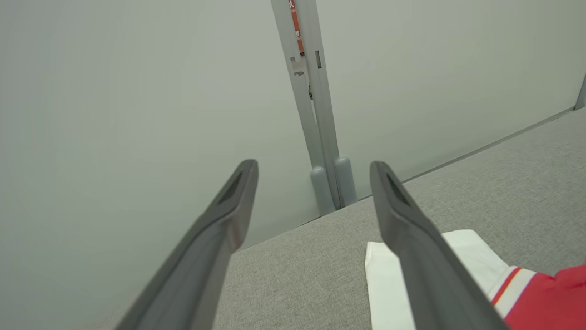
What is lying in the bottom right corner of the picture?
A red and white cloth
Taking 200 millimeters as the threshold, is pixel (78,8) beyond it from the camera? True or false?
true
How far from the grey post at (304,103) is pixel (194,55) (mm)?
223
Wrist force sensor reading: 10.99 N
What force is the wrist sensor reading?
The wrist force sensor reads 10.99 N.
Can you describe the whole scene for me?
Two dark grey gripper fingers reach in from the bottom of the view over a grey, speckled surface. A red and white cloth lies on the surface at the lower right. Behind it are plain pale panels with metal uprights between them.
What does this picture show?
It shows a gripper's two fingers above a grey surface with some fabric on it, in front of pale panels and metal uprights.
